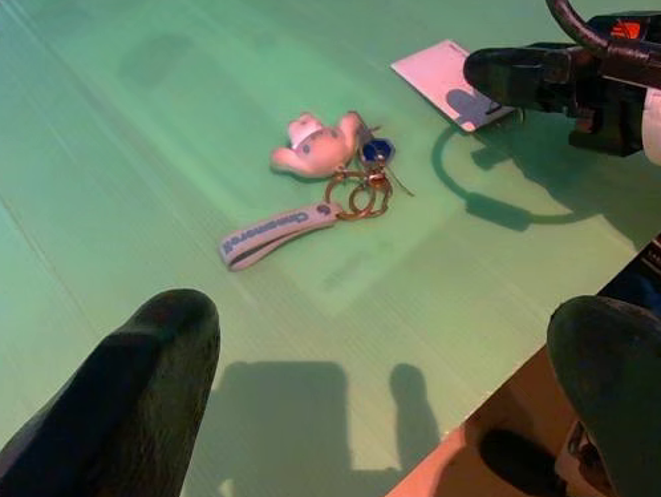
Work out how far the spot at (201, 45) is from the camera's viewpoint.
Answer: As far as I can tell, the spot at (201, 45) is 39.1 centimeters from the camera.
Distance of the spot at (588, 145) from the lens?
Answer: Measured from the camera, the spot at (588, 145) is 25.7 centimeters away.
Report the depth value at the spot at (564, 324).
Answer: Relative to the camera, the spot at (564, 324) sits at a depth of 9.6 centimeters.
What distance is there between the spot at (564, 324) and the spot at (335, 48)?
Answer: A straight line from the spot at (564, 324) to the spot at (335, 48) would be 32.7 centimeters long.
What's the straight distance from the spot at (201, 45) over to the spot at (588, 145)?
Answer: The distance of the spot at (201, 45) from the spot at (588, 145) is about 27.1 centimeters.
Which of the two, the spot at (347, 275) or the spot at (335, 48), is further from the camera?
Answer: Between the spot at (347, 275) and the spot at (335, 48), the more distant from the lens is the spot at (335, 48).
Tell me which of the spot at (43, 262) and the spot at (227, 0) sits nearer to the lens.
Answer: The spot at (43, 262) and the spot at (227, 0) differ in depth, and the closer of them is the spot at (43, 262).
